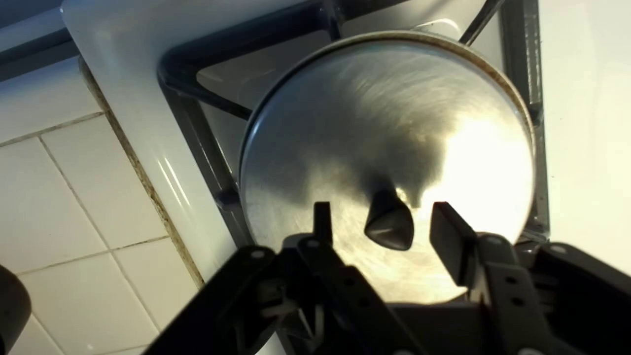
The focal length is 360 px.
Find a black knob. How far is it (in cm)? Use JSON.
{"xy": [388, 230], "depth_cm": 16.1}
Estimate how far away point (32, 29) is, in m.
0.30
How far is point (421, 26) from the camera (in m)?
0.25
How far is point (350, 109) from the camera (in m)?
0.17
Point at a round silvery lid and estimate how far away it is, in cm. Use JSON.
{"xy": [393, 115], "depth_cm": 17.1}
